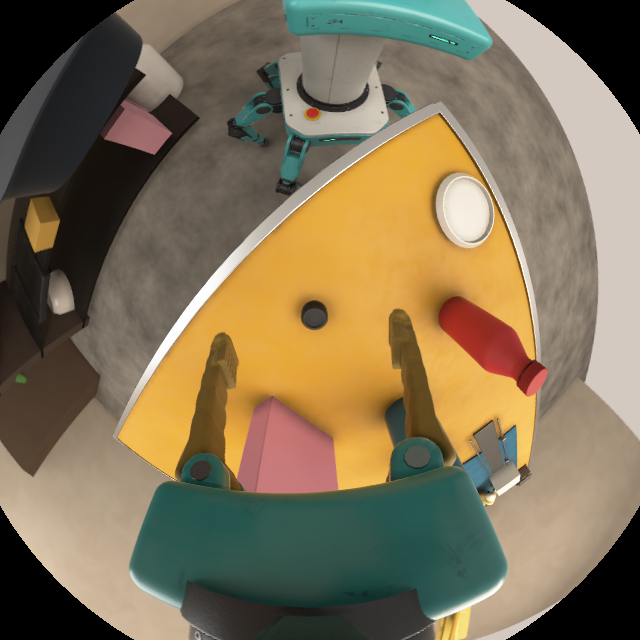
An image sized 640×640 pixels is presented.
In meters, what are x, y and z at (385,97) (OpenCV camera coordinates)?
(0.195, -0.663, 0.406)

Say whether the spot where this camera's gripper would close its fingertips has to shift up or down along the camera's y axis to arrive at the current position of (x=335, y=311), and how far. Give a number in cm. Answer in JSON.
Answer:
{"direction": "up", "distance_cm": 2.6}

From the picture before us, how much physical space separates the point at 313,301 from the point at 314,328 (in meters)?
0.034

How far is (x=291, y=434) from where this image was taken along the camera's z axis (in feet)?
1.027

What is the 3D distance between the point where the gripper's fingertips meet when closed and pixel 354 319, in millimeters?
136

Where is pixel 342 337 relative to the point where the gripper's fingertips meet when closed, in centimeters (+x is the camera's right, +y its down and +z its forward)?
(3.9, 1.0, 13.3)

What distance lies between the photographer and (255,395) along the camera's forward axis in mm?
348

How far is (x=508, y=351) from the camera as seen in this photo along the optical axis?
0.171 meters

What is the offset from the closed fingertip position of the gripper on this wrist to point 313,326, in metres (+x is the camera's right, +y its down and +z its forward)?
(0.000, -0.007, 0.105)

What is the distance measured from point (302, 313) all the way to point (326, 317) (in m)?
0.030

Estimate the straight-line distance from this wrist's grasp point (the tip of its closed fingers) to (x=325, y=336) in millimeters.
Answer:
133

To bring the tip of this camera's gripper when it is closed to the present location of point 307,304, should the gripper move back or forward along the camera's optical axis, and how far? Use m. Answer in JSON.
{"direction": "forward", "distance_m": 0.103}

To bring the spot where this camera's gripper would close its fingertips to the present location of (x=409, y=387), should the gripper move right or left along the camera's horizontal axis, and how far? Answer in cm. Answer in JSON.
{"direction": "right", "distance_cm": 5.1}

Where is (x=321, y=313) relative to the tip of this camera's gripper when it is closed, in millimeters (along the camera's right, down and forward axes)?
(10, -23, 99)

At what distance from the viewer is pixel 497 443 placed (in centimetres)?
48.1

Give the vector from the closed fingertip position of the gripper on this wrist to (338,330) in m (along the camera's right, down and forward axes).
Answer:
(0.033, 0.000, 0.129)

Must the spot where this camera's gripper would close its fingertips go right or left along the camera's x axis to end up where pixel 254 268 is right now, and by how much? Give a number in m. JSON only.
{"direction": "left", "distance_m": 0.074}

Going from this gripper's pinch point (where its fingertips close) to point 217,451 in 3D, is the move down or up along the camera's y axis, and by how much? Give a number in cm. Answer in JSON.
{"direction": "down", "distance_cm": 4.5}

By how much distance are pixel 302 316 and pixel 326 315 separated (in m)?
0.029

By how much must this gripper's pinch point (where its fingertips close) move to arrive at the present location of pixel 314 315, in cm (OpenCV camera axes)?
(0.1, -2.0, 9.9)
